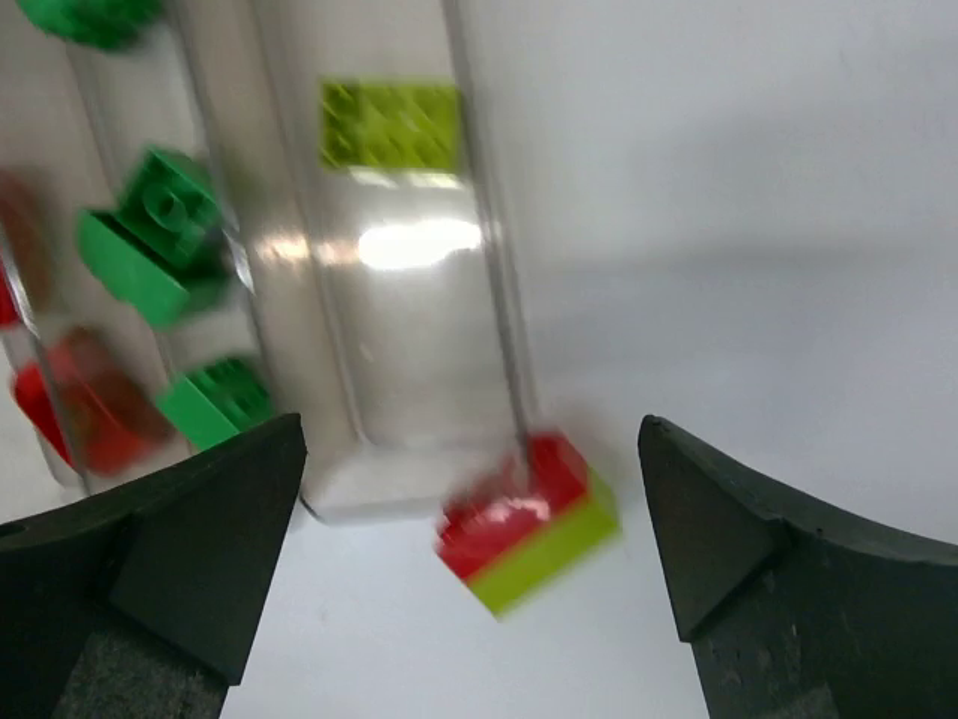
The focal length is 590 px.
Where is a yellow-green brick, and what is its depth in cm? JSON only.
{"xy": [389, 123], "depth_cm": 20.0}
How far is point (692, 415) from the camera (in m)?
0.236
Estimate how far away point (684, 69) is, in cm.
20.9
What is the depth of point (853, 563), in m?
0.061
